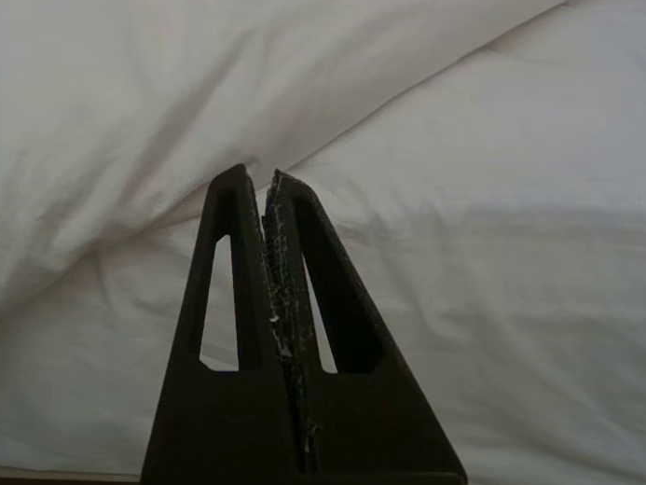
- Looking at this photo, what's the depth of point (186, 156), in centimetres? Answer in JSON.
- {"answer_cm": 29.4}
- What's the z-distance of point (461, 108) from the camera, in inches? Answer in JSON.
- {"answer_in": 14.6}
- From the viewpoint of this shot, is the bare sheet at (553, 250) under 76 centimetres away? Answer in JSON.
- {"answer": true}
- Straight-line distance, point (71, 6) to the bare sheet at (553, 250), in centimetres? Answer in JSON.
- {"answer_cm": 29.1}
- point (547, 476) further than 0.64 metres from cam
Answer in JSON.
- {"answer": false}
